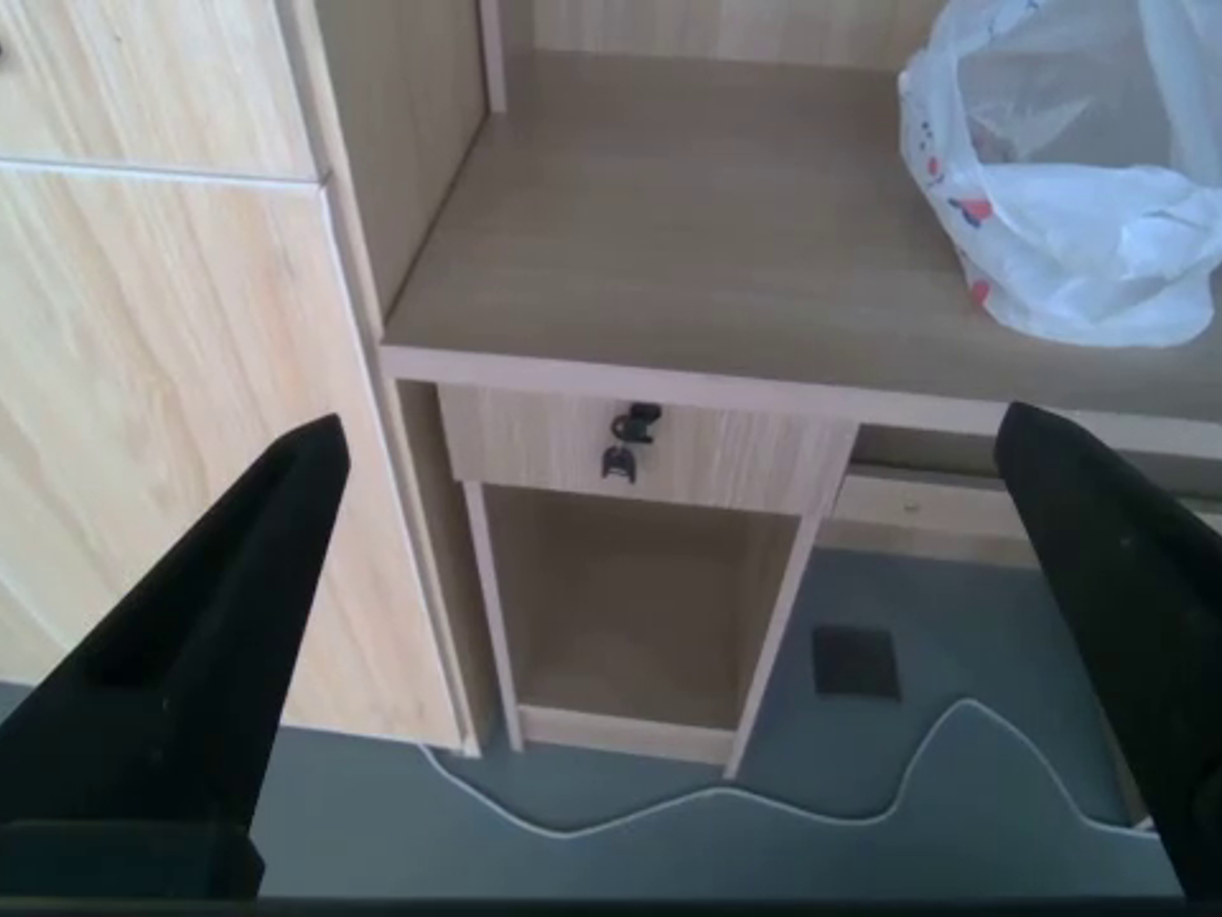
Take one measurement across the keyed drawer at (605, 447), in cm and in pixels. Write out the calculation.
Physical size ≈ 27.2 cm
Edges: (447, 432), (837, 470)
Size in pixels = √((837 - 447)² + (470 - 432)²) = 392 px
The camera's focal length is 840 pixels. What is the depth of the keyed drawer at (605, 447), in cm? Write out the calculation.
Distance from the camera = focal length · physical size / size in pixels = 840 · 27.2 / 392 = 58.3 cm
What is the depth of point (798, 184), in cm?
65.3
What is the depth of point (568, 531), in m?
1.083
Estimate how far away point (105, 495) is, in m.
0.675
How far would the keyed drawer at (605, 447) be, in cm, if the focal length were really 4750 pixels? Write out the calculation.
Distance from the camera = focal length · physical size / size in pixels = 4750 · 27.2 / 392 = 329.6 cm
